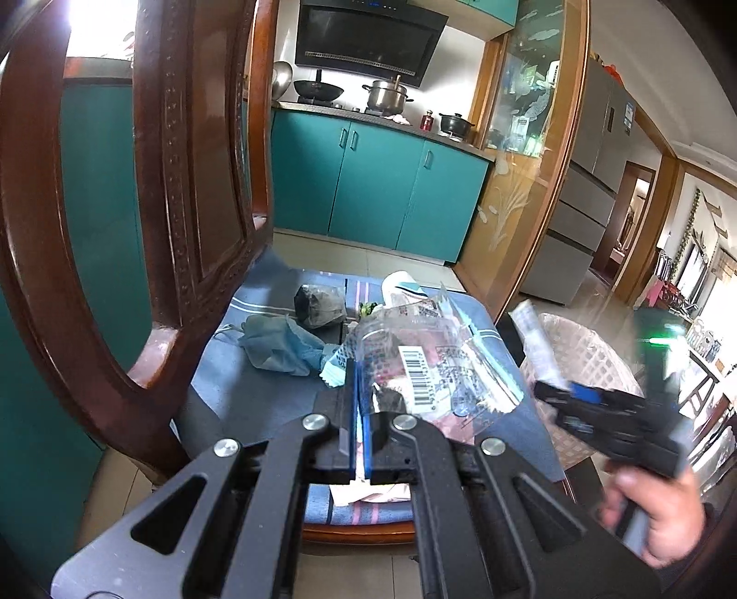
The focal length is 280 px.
Operator: Report the depth value at the white packet located at x=401, y=284. Use centimeters. Roughly is fine. Just the number.
Robot: 42
Operator: Compute the depth of the dark wooden chair located at x=157, y=230 in camera coordinates. Use centimeters. Roughly is fine. Just the number.
Robot: 16
Operator: how far the crumpled blue face mask located at x=277, y=346 from the dark wooden chair located at x=157, y=230
Use centimeters. Roughly is fine. Just the number.
Robot: 16
Operator: Give the 3D distance separating the dark scrunched bag located at x=320, y=302 and the white packet located at x=401, y=284. Use centimeters. Roughly is fine. Just the number.
Robot: 13
Operator: The crumpled blue face mask located at x=277, y=346 is how far from the camera? Use centimeters. Roughly is fine. Just the number.
Robot: 27
Operator: From the camera, how far is the spot at x=579, y=284? Use centimeters. Roughly is fine. Just the number.
Robot: 167
Operator: How far away does the spot at x=458, y=219 sit from the point where this was shot? Use centimeters. Roughly is fine. Just the number.
Robot: 163
Operator: Work out how far the dark scrunched bag located at x=320, y=302 is from the camera's viewpoint. Use centimeters. Roughly is fine. Just the number.
Robot: 35
